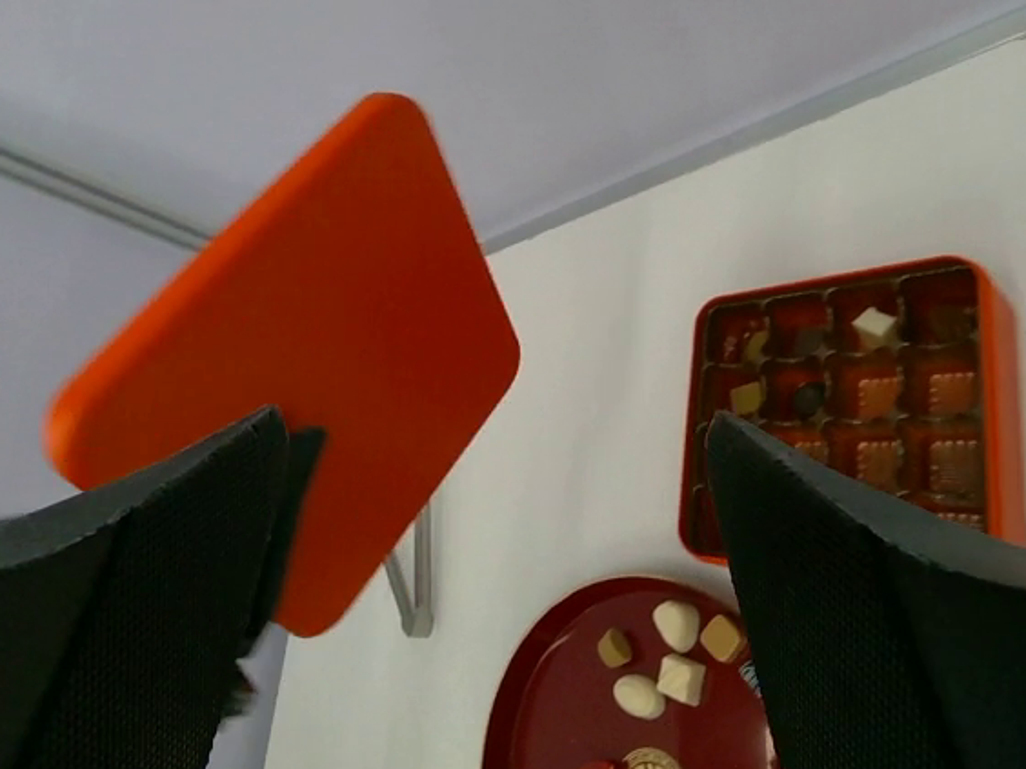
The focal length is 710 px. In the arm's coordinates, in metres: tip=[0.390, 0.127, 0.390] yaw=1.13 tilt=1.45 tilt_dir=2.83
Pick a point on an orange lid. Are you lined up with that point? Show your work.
Orange lid: at (344, 308)
Going straight down, the gripper lands at: (1010, 625)
Offset right in the picture ≈ -0.106 m
Offset up in the picture ≈ 0.088 m
Picture right, in the arm's axes = (cos(yaw), sin(yaw)) = (cos(1.13), sin(1.13)) = (0.427, 0.904)
Picture up, in the arm's axes = (-sin(yaw), cos(yaw)) = (-0.904, 0.427)
Move = offset right * picture right + offset up * picture up = -0.106 * (0.427, 0.904) + 0.088 * (-0.904, 0.427) = (-0.125, -0.058) m
New position = tip + move = (0.390, 0.127) + (-0.125, -0.058) = (0.265, 0.069) m
Length of the move = sqrt((-0.125)^2 + (-0.058)^2) = 0.138 m
Lined up (within 0.02 m)? 0.138 >= 0.02, so no
